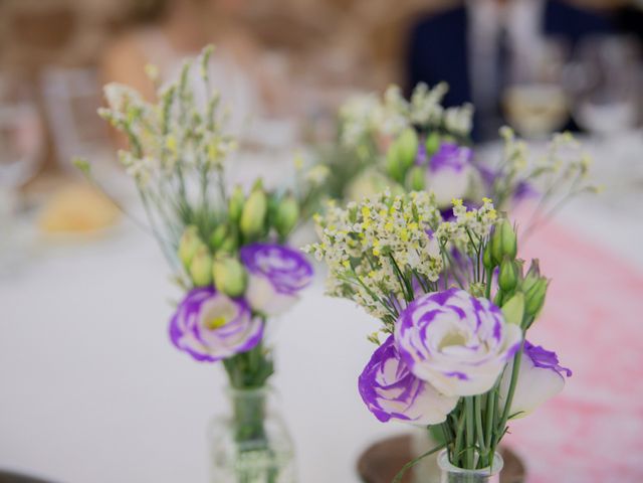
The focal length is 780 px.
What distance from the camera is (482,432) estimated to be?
1.47ft

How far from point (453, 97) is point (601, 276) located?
1841 mm

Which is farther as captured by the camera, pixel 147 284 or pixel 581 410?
pixel 147 284

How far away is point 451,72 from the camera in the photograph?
294 centimetres

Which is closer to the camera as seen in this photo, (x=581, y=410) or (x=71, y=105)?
(x=581, y=410)

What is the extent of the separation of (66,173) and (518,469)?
246 cm

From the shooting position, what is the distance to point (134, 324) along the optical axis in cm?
108

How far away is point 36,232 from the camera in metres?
1.38

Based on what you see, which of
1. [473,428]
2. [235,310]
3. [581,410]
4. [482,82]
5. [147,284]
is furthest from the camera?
[482,82]

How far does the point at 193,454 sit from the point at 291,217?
0.30 meters

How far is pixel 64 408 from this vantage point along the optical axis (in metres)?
0.89

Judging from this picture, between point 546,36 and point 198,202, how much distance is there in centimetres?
254

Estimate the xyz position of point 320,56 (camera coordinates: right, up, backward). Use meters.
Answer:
(0.00, 0.75, -3.17)

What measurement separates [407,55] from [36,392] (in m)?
2.45

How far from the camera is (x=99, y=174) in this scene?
1.54 m

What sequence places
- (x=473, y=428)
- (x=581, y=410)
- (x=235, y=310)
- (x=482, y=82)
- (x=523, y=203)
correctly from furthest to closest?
(x=482, y=82) → (x=523, y=203) → (x=581, y=410) → (x=235, y=310) → (x=473, y=428)

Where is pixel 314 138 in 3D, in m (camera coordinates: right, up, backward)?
(-0.01, 0.17, -1.30)

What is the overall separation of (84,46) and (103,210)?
176 cm

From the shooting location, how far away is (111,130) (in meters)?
2.56

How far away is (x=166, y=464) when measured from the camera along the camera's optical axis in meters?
0.77

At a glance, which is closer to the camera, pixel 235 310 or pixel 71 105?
pixel 235 310

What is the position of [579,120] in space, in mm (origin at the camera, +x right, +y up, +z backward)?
(789, 370, -2377)

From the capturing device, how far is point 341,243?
460 millimetres
